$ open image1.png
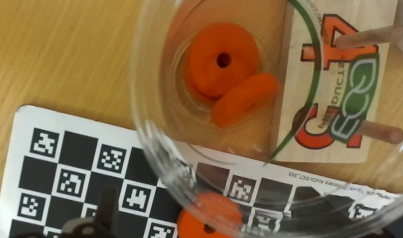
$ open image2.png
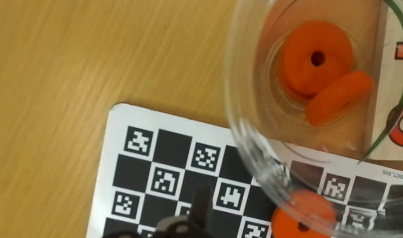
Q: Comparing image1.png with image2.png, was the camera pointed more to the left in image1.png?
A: no
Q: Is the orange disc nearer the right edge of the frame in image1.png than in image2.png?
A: no
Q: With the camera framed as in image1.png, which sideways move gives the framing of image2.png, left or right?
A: left
